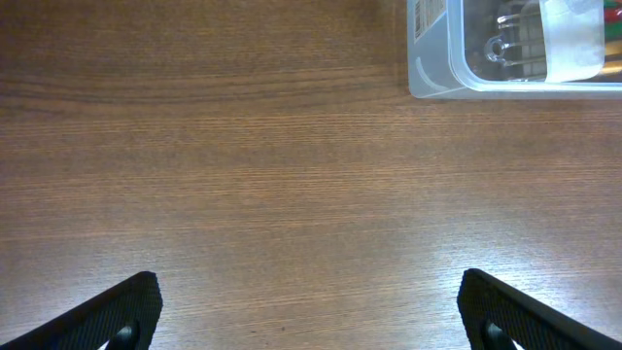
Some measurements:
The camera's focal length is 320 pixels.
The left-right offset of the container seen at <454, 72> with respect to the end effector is 8.5 cm right.
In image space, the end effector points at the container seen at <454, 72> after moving up.
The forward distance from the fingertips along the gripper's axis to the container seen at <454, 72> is 12.4 cm.
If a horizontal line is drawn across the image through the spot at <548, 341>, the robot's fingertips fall above it.
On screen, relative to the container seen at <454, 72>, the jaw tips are lower.
